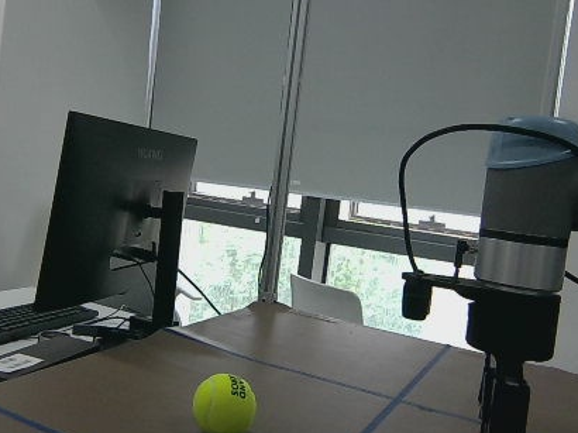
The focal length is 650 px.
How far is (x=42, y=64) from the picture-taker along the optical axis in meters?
2.363

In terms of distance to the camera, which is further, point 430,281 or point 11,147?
point 11,147

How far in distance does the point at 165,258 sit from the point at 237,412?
57.3 centimetres

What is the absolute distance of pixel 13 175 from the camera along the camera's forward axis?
90.41 inches

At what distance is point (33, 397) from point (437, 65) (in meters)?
2.169

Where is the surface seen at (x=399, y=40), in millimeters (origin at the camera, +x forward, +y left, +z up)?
(2611, -435, 697)

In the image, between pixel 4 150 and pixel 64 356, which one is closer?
pixel 64 356

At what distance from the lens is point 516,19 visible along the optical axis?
2458 mm

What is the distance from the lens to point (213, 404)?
2.276 feet

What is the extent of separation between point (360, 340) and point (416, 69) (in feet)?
5.359

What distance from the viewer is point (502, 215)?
22.57 inches

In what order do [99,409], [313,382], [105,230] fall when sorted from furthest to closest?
1. [105,230]
2. [313,382]
3. [99,409]

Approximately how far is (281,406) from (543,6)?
2092mm

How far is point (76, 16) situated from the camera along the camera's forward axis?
98.47 inches

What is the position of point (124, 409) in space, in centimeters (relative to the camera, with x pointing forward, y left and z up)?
(74.7, 18.9, -22.2)

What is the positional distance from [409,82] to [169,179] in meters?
1.526

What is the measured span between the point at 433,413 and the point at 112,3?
2.335 meters

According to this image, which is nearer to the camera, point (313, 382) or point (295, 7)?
point (313, 382)

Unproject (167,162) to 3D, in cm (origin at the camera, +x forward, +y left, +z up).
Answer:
(130.7, 24.7, 10.8)

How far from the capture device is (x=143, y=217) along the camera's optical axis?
1245 mm

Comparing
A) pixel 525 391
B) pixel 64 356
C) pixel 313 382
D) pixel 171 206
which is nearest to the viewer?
pixel 525 391

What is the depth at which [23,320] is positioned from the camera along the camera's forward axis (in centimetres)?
132.0

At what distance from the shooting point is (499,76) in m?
2.485
